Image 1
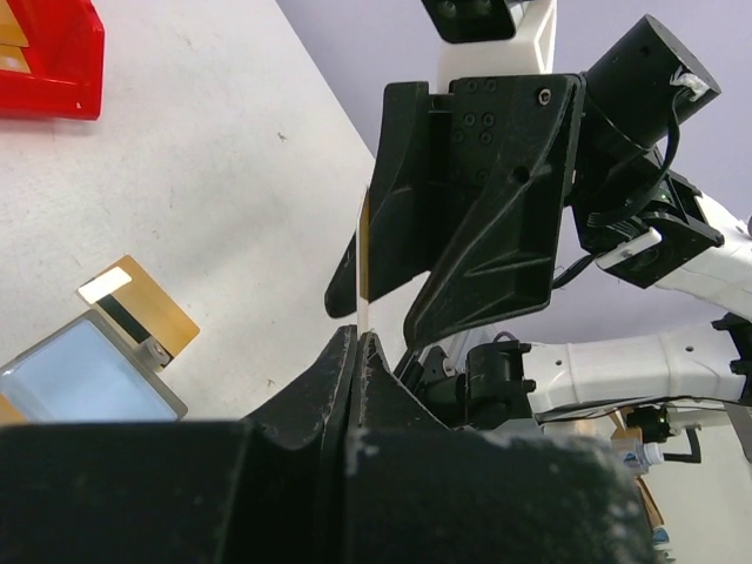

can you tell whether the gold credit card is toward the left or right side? left
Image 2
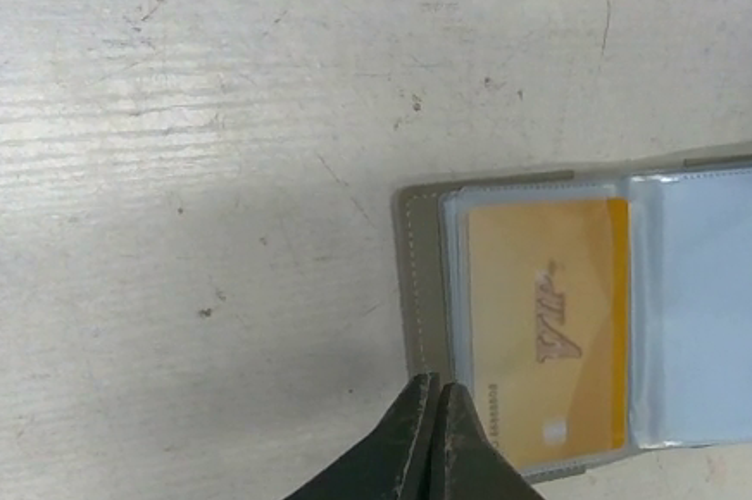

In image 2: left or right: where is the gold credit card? right
